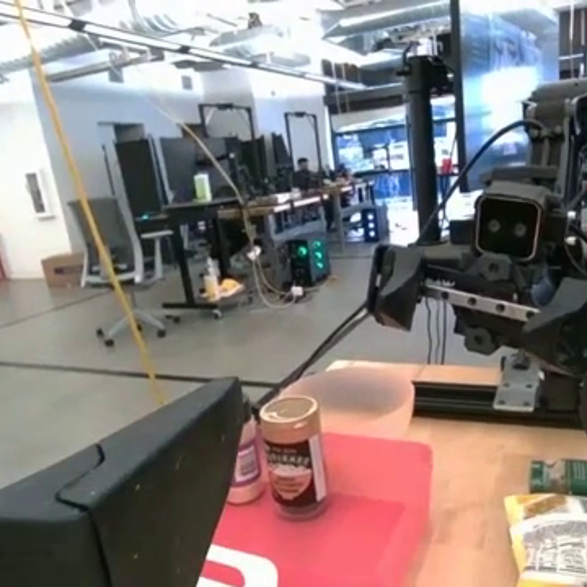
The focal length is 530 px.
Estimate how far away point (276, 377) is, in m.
3.046
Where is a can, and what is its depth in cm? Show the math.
Position in the image: (294, 457)
Edge pixels: (287, 397), (299, 515)
Apparent size = √((299 - 287)² + (515 - 397)²) = 119 px
Actual size ≈ 11.7 cm
Depth = focal length × actual size / apparent size = 530 × 11.7 / 119 = 52.1 cm
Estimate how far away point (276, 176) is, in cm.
517.3
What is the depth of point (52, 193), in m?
6.003
